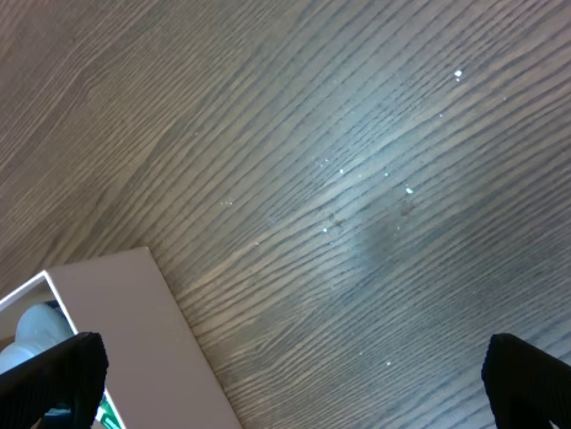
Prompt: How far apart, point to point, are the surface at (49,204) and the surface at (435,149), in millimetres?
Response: approx. 357 mm

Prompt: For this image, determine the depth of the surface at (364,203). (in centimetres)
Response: approx. 29.5 cm

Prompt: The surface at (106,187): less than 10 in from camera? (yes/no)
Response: no

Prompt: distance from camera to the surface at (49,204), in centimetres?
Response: approx. 39.1 cm

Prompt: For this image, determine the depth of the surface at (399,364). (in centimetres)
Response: approx. 29.5 cm

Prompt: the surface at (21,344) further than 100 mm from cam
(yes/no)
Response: yes

